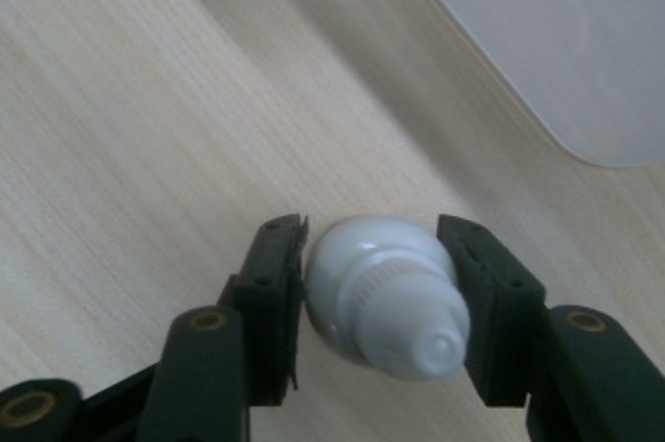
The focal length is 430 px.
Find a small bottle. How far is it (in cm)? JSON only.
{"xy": [386, 308], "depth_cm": 7.3}
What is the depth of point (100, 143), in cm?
12.7
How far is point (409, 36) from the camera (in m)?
0.133
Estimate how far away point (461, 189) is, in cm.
13.5
